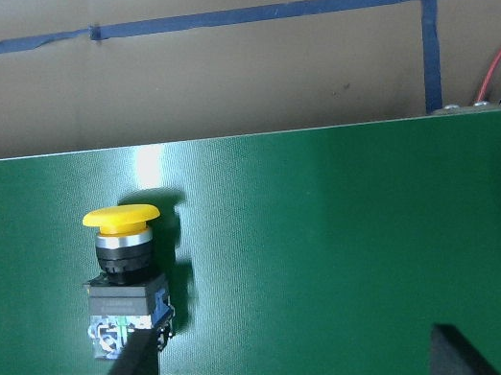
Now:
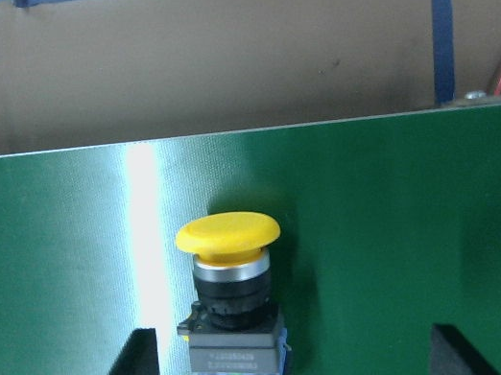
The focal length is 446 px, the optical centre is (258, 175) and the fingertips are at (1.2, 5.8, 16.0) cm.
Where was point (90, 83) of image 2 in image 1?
[148, 101]
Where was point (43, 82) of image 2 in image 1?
[109, 99]
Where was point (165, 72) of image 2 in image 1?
[209, 92]
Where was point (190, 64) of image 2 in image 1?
[229, 86]
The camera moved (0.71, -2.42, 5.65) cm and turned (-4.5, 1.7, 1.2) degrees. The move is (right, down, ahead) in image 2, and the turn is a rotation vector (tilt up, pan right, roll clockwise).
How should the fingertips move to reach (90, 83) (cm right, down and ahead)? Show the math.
In image 1: (148, 101)
Lens distortion: small
With the camera's turn undone = (148, 101) rotated by (4.5, -1.7, -1.2) degrees = (130, 66)
Parallax in x = 130 − 90 = 40 px
Pixels from centre = 130 − 258 = -128 px
Depth = (focal length × move right − pixels from centre × move ahead) / parallax = (446 × 0.71 − (-128) × 5.65) / 40 = (316.66 − (-723.2)) / 40 = 1039.86 / 40 = 26.0 cm
Right of the camera = (x − centre x) × depth / focal length = (90 − 258) × 26.0 / 446 = -9.8 cm
Down from the camera = (y − centre y) × depth / focal length = (83 − 175) × 26.0 / 446 = -5.4 cm
Offset = (right, down, depth) − fingertips = (-9.8, -5.4, 26.0) − (1.2, 5.8, 16.0) = (-11.0, -11.2, 10.0) cm
If I closed now, would that point be between the fingertips? no
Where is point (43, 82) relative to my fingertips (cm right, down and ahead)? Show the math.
In image 1: (109, 99)
Lens distortion: small
With the camera's turn undone = (109, 99) rotated by (4.5, -1.7, -1.2) degrees = (90, 65)
Parallax in x = 90 − 43 = 47 px
Pixels from centre = 90 − 258 = -168 px
Depth = (focal length × move right − pixels from centre × move ahead) / parallax = (446 × 0.71 − (-168) × 5.65) / 47 = (316.66 − (-949.2)) / 47 = 1265.86 / 47 = 26.9 cm
Right of the camera = (x − centre x) × depth / focal length = (43 − 258) × 26.9 / 446 = -13.0 cm
Down from the camera = (y − centre y) × depth / focal length = (82 − 175) × 26.9 / 446 = -5.6 cm
Offset = (right, down, depth) − fingertips = (-13.0, -5.6, 26.9) − (1.2, 5.8, 16.0) = (-14.2, -11.4, 10.9) cm
If I closed now, would that point be between the fingertips? no
